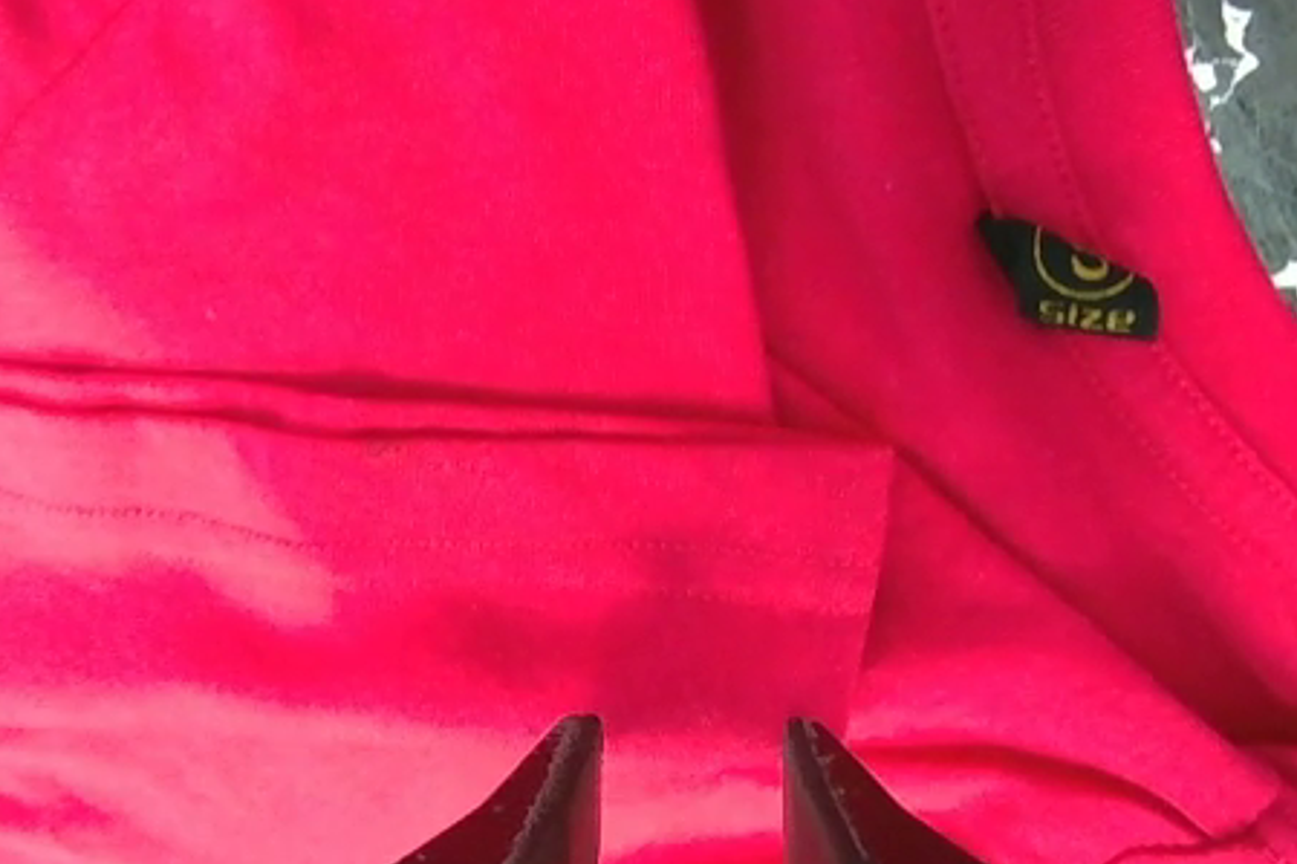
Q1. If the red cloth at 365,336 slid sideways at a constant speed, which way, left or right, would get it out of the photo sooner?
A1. Left.

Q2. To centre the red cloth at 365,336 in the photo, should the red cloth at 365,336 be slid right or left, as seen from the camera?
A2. Right.

